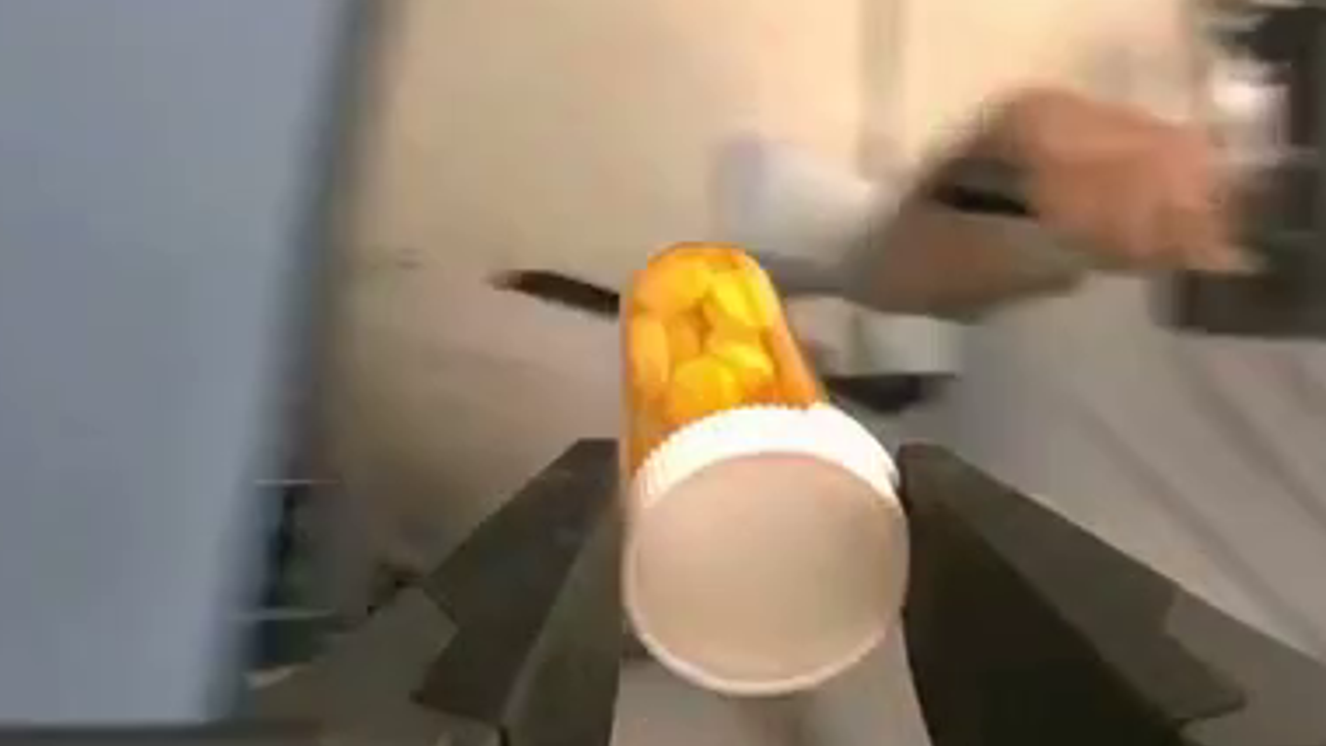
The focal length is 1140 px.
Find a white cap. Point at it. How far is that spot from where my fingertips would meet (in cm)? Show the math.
Where the fingertips would meet: pixel (762, 492), depth ≈ 11.0 cm
White cap: pixel (767, 548), depth ≈ 9.1 cm
Ahead = object depth - fingertip depth = 9.1 - 11.0 = -1.9 cm
Right of the fingertips ≈ -0.1 cm
Down from the fingertips ≈ 0.1 cm
Straight-line distance = √(ahead² + right² + down²) = √((-1.9)² + (-0.1)² + 0.1²) = 1.9 cm
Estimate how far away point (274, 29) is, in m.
0.413
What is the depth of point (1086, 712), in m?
0.067
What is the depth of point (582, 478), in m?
0.095
